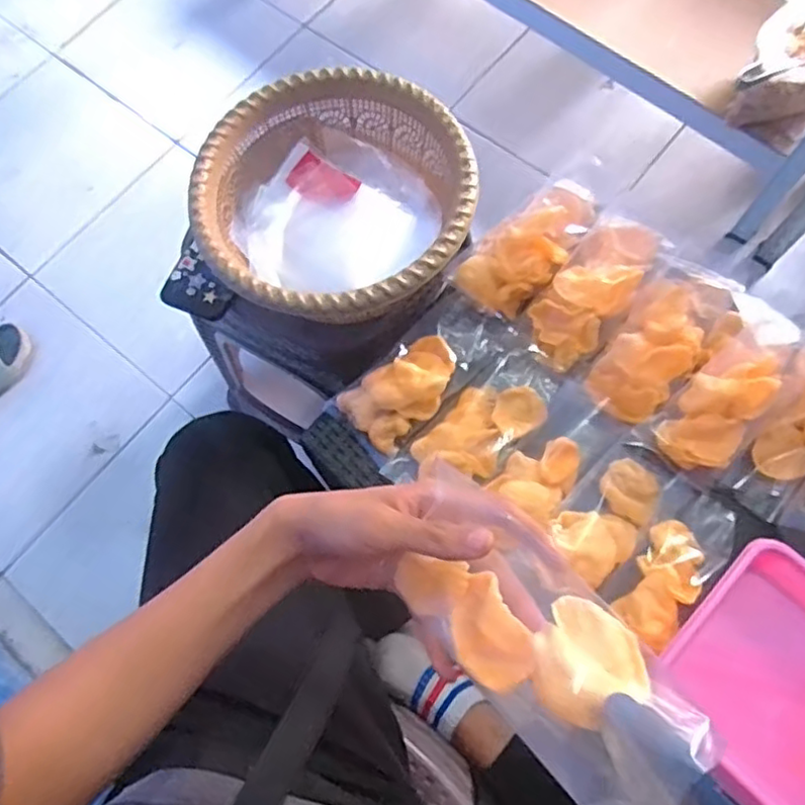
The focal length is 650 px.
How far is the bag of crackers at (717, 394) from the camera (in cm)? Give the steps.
Opposite edges: (782, 315), (680, 468)
Actual size ≈ 18.2 cm
Size in pixels = √((782 − 680)² + (468 − 315)²) = 184 px
Distance = focal length × actual size ÷ size in pixels = 650 × 18.2 ÷ 184 = 64.3 cm
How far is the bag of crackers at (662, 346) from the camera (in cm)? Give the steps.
Opposite edges: (720, 283), (598, 407)
Actual size ≈ 17.7 cm
Size in pixels = √((720 − 598)² + (407 − 283)²) = 174 px
Distance = focal length × actual size ÷ size in pixels = 650 × 17.7 ÷ 174 = 66.1 cm
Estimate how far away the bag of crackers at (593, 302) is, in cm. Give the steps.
Opposite edges: (653, 231), (546, 360)
Actual size ≈ 17.8 cm
Size in pixels = √((653 − 546)² + (360 − 231)²) = 168 px
Distance = focal length × actual size ÷ size in pixels = 650 × 17.8 ÷ 168 = 68.9 cm
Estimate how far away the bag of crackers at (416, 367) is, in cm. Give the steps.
Opposite edges: (358, 432), (485, 313)
Actual size ≈ 18.0 cm
Size in pixels = √((485 − 358)² + (432 − 313)²) = 174 px
Distance = focal length × actual size ÷ size in pixels = 650 × 18.0 ÷ 174 = 67.2 cm
